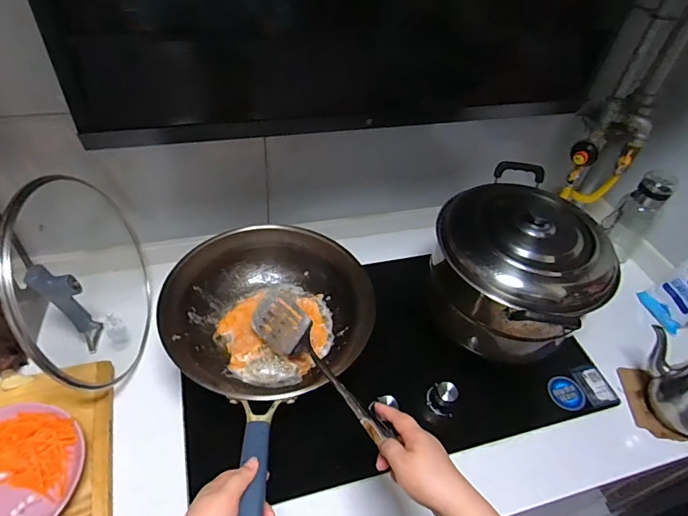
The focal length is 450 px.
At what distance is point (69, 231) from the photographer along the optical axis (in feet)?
2.826

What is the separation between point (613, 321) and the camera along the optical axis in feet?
3.457

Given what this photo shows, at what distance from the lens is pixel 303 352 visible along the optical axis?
0.736 m

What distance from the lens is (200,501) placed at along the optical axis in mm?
451

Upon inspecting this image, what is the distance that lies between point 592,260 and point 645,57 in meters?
0.466

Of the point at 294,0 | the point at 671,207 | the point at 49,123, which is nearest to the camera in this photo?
the point at 49,123

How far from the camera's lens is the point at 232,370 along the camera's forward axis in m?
0.710

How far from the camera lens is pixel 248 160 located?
40.56 inches

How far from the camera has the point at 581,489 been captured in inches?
37.19

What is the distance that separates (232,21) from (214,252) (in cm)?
84.3

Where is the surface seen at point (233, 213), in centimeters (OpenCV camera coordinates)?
(-26.2, -10.5, 106.3)

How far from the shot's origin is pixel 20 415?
64.3cm

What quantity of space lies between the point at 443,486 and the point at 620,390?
57.1 centimetres

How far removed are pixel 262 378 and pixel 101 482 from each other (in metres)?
0.262

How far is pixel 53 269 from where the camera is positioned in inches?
33.86

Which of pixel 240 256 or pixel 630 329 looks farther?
pixel 630 329

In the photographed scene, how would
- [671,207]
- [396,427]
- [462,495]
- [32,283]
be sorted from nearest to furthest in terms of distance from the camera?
[462,495], [396,427], [32,283], [671,207]

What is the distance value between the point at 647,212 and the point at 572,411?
52.2cm

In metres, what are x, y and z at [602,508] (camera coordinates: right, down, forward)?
(0.857, 0.830, 1.490)

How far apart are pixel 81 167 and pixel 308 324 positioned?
1.724 ft

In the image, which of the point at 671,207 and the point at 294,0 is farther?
the point at 294,0

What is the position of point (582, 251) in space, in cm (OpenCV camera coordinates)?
(37.5, -1.1, 70.9)

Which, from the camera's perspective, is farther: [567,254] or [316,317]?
[316,317]
